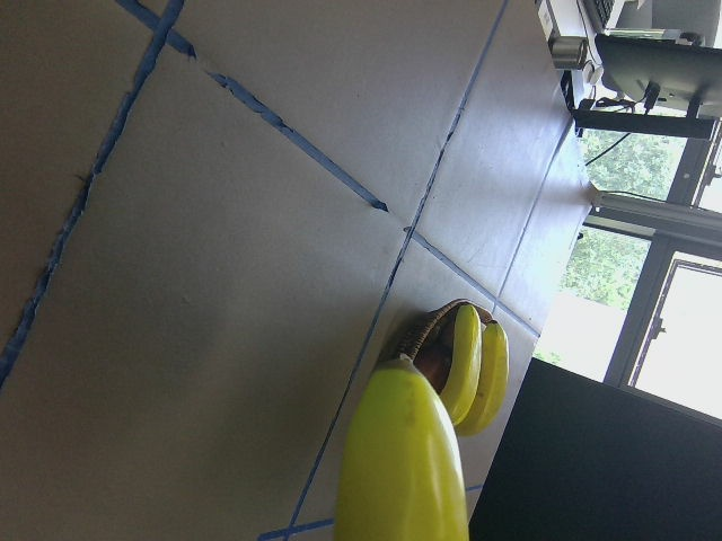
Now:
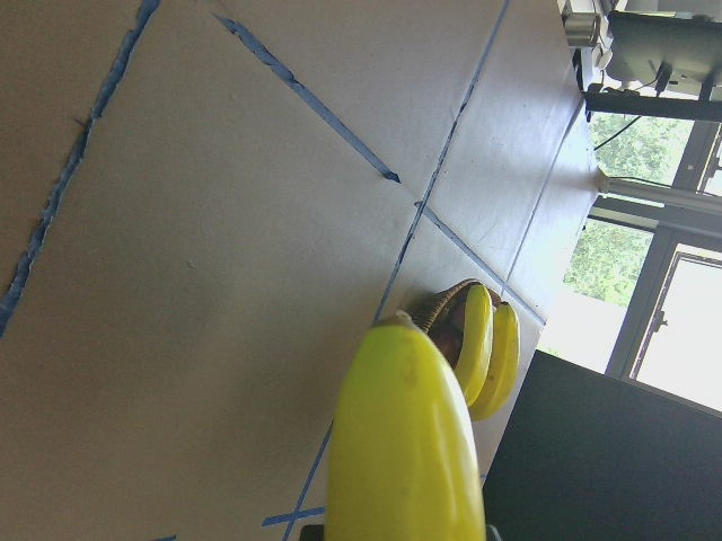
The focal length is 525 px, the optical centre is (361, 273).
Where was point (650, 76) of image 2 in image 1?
[639, 93]
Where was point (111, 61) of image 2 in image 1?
[109, 121]
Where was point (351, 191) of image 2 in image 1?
[340, 221]
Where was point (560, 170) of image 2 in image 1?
[550, 188]
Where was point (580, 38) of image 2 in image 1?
[567, 61]
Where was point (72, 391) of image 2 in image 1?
[75, 422]
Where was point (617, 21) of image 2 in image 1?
[604, 45]
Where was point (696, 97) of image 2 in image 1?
[684, 114]
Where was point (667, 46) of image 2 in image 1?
[654, 67]
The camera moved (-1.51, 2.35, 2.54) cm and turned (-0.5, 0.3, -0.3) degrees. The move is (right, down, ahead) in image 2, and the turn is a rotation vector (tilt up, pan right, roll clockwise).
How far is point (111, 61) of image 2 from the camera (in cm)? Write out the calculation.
Match in image 1: (109, 121)
Lens distortion: small
With the camera's turn undone = (109, 121) rotated by (0.5, -0.3, 0.3) degrees = (106, 114)
Shift in y = 114 - 61 = 53 px
Pixels from centre = 114 - 273 = -159 px
Depth = (focal length × move down - pixels from centre × move ahead) / shift = (525 × 2.35 - (-159) × 2.54) / 53 = (1233.75 - (-403.86)) / 53 = 1637.61 / 53 = 30.9 cm
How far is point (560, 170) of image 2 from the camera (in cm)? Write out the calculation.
Match in image 1: (550, 188)
Lens distortion: small
With the camera's turn undone = (550, 188) rotated by (0.5, -0.3, 0.3) degrees = (548, 184)
Shift in y = 184 - 170 = 14 px
Pixels from centre = 184 - 273 = -89 px
Depth = (focal length × move down - pixels from centre × move ahead) / shift = (525 × 2.35 - (-89) × 2.54) / 14 = (1233.75 - (-226.06)) / 14 = 1459.81 / 14 = 104.3 cm
